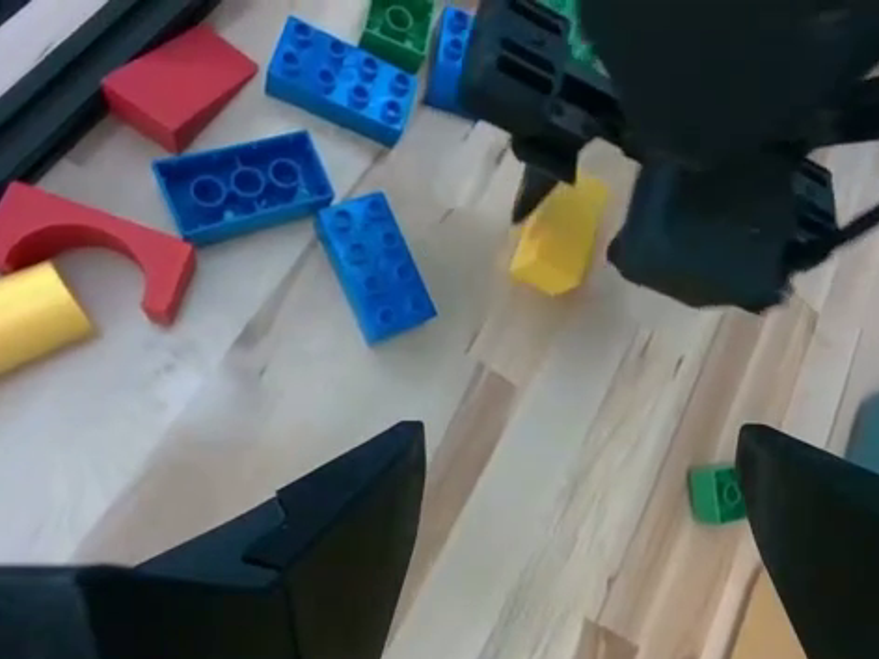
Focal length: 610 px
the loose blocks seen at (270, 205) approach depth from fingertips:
17 cm
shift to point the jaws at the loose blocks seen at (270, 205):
12 cm to the left, then 2 cm up
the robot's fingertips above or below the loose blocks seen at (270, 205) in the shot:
below
